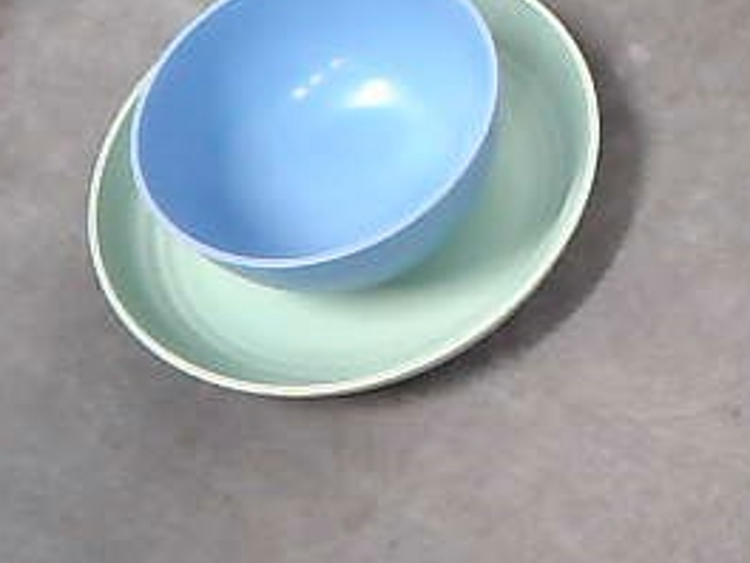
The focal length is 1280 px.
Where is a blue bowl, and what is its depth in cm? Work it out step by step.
Location: (316, 118)
Edges: (134, 123), (490, 123)
Apparent size = 490 − 134 = 356 px
True size ≈ 12.7 cm
Depth = focal length × true size ÷ apparent size = 1280 × 12.7 ÷ 356 = 45.7 cm
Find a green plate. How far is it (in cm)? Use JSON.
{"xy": [234, 331], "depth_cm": 47.5}
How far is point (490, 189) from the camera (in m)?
0.485
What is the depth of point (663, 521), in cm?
42.1
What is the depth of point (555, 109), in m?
0.487
